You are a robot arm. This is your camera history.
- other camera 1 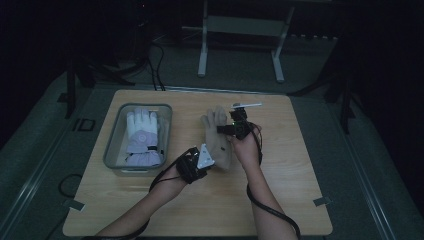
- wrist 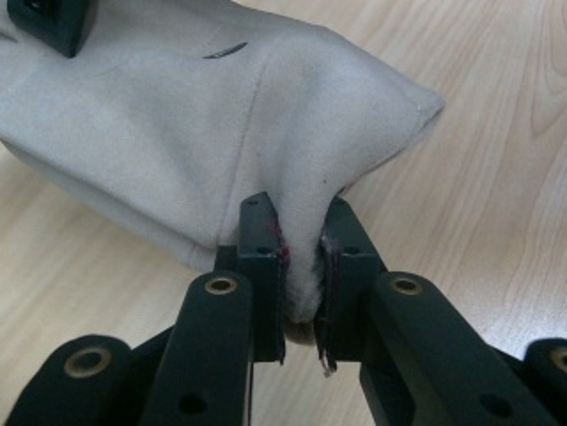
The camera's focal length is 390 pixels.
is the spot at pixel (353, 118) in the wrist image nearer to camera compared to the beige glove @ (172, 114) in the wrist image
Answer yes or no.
Yes
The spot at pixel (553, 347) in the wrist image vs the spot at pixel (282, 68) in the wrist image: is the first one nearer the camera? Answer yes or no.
Yes
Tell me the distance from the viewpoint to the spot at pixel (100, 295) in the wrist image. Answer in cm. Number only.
21.0
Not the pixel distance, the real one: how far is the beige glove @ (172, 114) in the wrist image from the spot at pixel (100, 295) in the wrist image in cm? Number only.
13.4
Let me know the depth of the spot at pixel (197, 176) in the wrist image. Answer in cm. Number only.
11.6
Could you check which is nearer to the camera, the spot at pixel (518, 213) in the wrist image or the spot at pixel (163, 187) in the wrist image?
spot at pixel (163, 187) in the wrist image
